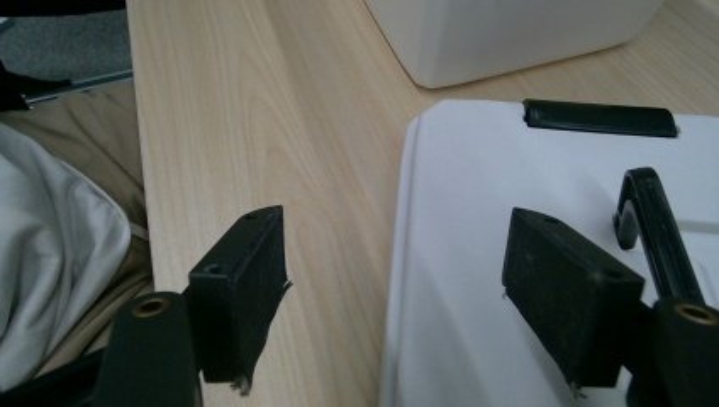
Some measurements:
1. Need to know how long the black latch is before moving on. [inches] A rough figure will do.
3 inches
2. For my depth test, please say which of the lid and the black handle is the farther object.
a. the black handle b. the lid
b
